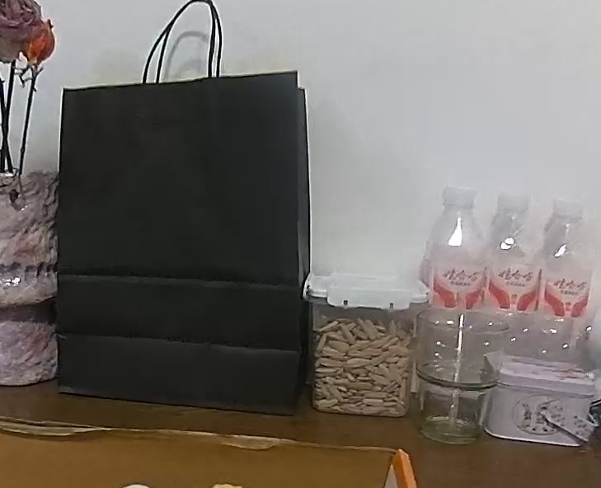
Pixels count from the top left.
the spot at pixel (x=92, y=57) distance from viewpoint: 70 centimetres.
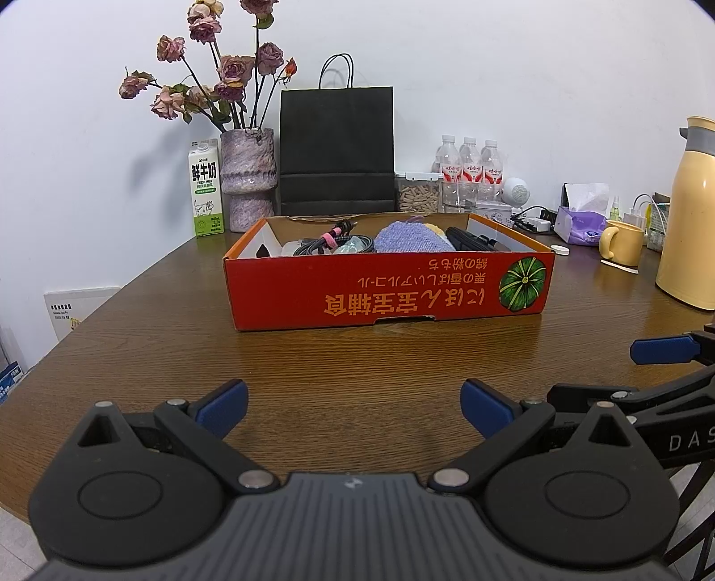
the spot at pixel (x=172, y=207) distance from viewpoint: 80 centimetres.
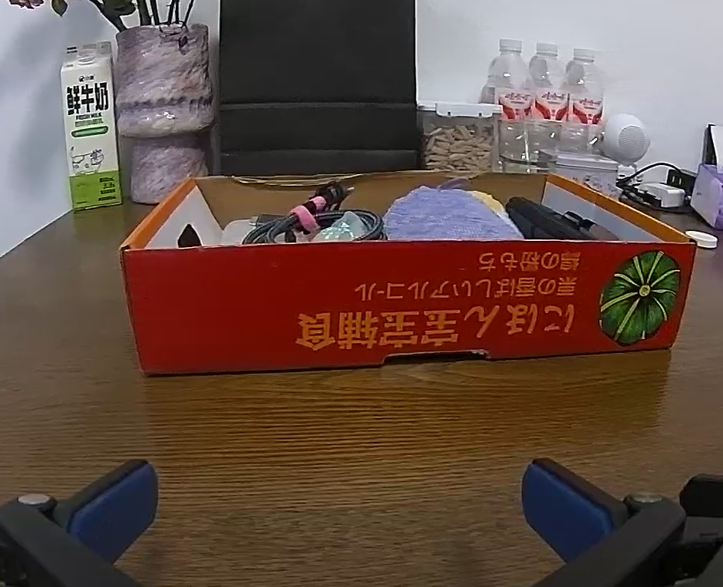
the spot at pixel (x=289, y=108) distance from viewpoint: 71 centimetres.
